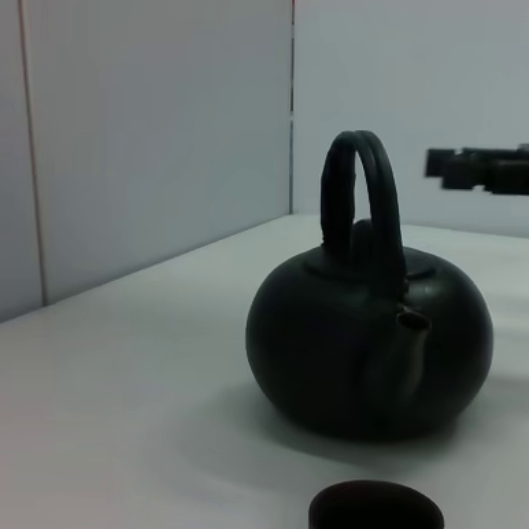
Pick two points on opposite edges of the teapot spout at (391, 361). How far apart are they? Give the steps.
Real size ~ 2.5 cm
Edges: (372, 354), (423, 374)
Size in pixels = sqrt((423 - 372)**2 + (374 - 354)**2) = 55 px
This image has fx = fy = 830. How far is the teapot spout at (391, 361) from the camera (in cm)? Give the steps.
Distance from the camera = focal length * real size / size in pixels = 830 * 2.5 / 55 = 37.7 cm
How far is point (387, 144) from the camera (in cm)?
91.9
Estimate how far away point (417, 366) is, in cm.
37.7
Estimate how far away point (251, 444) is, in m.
0.433
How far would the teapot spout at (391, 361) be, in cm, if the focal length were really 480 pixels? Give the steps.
Distance from the camera = focal length * real size / size in pixels = 480 * 2.5 / 55 = 21.8 cm
